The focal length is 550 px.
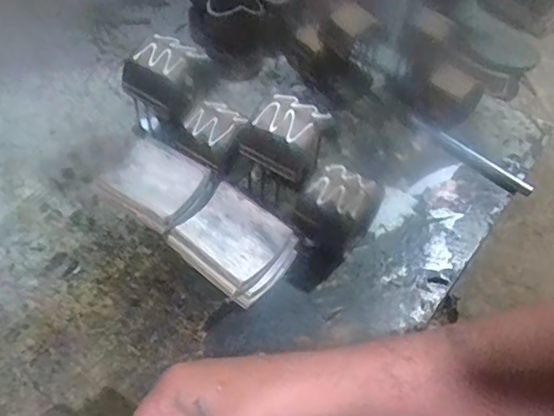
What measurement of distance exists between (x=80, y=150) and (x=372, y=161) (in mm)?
324

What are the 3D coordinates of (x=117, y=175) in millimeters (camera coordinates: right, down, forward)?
(-155, -31, 533)

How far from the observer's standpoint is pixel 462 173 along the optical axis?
2.057 feet

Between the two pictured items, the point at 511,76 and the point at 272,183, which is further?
the point at 511,76

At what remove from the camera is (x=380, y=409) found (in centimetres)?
28.9

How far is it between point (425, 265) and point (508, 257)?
63.8 cm

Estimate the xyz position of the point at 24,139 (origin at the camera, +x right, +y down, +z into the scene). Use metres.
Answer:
(-0.275, -0.075, 0.599)

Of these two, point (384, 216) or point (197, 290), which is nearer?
point (197, 290)

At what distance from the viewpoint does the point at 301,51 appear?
0.70 m

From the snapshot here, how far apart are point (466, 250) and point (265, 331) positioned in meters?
0.22

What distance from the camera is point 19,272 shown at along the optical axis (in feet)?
1.61

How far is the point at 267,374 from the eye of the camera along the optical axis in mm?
300

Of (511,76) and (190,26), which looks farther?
(511,76)

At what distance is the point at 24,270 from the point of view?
1.619 ft

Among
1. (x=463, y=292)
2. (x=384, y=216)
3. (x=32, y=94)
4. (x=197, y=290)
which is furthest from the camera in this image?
(x=463, y=292)

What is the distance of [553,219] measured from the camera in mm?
1120

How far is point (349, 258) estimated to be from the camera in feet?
1.74

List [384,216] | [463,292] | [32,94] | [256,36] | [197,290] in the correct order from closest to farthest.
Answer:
[197,290] → [384,216] → [32,94] → [256,36] → [463,292]

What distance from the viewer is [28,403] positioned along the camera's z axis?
16.22 inches

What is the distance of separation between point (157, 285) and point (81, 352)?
0.08 metres

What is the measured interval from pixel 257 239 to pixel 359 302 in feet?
0.36

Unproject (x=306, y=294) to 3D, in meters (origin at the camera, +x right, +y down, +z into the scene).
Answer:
(0.027, 0.078, 0.499)

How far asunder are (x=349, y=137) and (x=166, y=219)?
249mm
